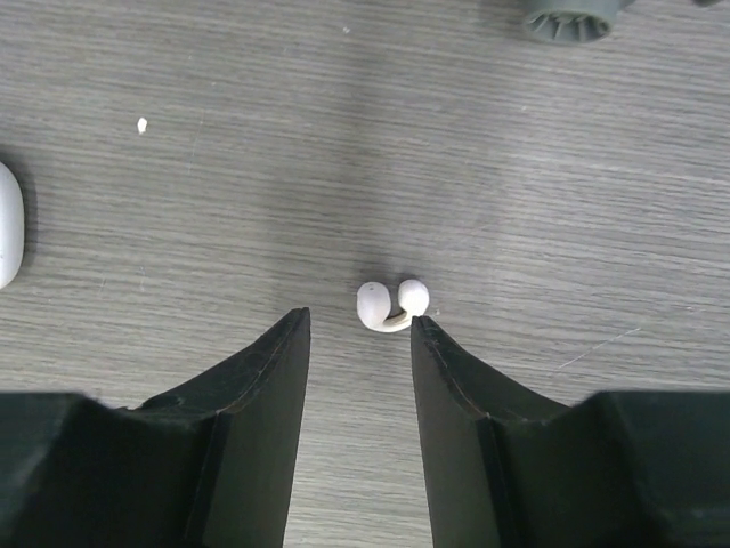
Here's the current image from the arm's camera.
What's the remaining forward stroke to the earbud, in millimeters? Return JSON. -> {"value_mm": 22}
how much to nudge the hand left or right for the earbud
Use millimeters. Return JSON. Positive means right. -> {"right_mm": 5}
